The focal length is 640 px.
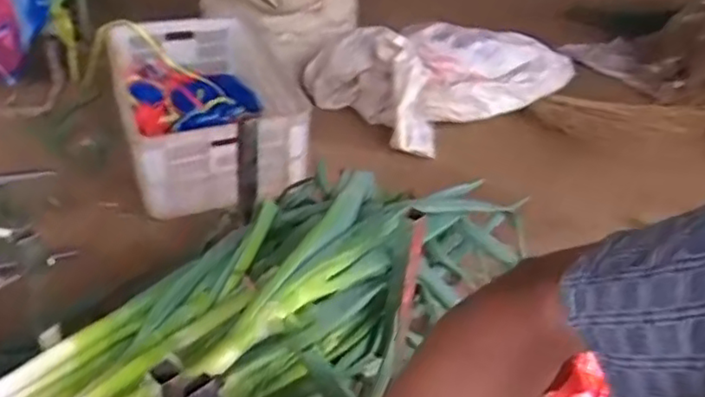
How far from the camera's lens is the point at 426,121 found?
71.82 inches

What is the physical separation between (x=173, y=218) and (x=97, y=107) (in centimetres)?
55.4

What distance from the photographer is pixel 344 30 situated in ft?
6.857

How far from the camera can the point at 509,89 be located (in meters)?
1.910

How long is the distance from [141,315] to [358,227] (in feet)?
1.032

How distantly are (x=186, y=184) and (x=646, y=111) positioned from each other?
139.7cm

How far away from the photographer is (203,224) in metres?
1.485

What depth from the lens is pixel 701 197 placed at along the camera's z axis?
6.722 ft

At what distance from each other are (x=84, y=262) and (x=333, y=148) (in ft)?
2.486

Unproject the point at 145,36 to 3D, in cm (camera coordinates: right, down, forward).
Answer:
(-57.0, -44.6, 174.9)

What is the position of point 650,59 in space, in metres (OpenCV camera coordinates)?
(1.198, -0.558, 2.581)

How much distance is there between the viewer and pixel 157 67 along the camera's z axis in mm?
1781

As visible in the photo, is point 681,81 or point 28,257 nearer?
point 28,257

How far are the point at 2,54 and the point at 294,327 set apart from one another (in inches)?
45.48

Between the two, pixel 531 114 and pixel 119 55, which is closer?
pixel 119 55

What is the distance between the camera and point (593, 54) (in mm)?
2741

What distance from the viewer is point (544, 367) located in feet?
1.374

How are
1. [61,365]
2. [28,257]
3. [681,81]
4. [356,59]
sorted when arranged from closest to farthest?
1. [28,257]
2. [61,365]
3. [356,59]
4. [681,81]

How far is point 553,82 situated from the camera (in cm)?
199.7

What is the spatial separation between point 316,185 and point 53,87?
1019 mm

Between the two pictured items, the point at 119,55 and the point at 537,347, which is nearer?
the point at 537,347

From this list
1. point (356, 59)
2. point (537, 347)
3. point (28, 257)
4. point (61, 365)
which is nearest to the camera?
point (537, 347)

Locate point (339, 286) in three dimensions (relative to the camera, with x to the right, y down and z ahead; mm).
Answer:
(-15, 107, 779)
